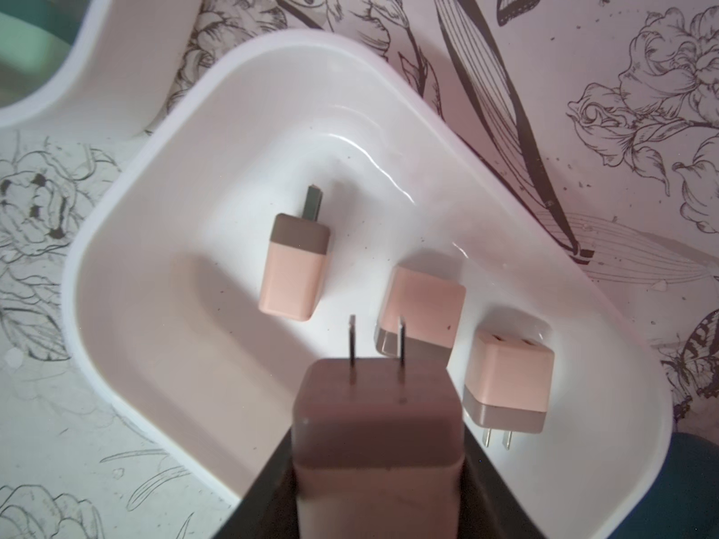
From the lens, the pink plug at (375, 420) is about 2.7 inches away.
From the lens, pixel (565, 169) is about 7.1 inches away.
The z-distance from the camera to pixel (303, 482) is 2.8 inches.
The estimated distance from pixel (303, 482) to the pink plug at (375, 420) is 0.9 inches.
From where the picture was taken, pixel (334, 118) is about 6.8 inches away.
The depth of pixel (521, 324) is 7.4 inches.
